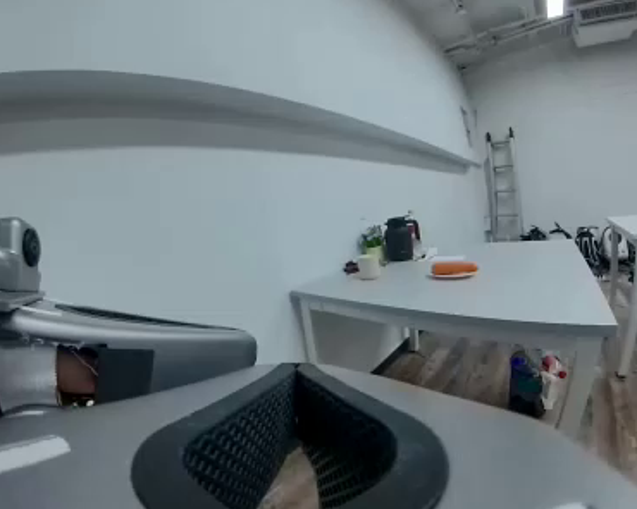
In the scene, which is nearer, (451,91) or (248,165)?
(248,165)

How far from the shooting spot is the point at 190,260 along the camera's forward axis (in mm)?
749

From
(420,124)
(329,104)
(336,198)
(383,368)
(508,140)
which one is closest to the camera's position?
(329,104)

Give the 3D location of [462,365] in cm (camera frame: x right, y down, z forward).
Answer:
(82.9, 65.0, 137.4)

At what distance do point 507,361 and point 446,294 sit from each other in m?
1.04

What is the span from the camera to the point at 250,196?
0.89 m

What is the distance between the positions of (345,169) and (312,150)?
235mm

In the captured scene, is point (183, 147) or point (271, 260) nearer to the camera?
point (183, 147)

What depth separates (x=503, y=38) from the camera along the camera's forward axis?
7.386ft

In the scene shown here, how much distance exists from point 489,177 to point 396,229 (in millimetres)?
3056

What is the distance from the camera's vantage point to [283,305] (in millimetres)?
1006

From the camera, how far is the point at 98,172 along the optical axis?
54.6cm

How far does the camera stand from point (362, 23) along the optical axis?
48.48 inches

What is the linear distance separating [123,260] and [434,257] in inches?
48.52

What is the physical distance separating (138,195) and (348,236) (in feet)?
3.06

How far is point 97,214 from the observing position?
55.3 cm

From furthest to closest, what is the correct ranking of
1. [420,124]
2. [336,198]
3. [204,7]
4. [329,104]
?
1. [420,124]
2. [336,198]
3. [329,104]
4. [204,7]

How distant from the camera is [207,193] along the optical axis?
30.67 inches

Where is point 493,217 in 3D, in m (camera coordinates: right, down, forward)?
(2.463, -0.474, 3.292)

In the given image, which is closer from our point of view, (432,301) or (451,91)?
(432,301)

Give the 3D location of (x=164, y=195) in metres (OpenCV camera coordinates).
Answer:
(-0.457, -0.171, 0.682)

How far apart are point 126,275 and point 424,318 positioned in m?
0.81

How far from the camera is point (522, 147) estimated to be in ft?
9.52
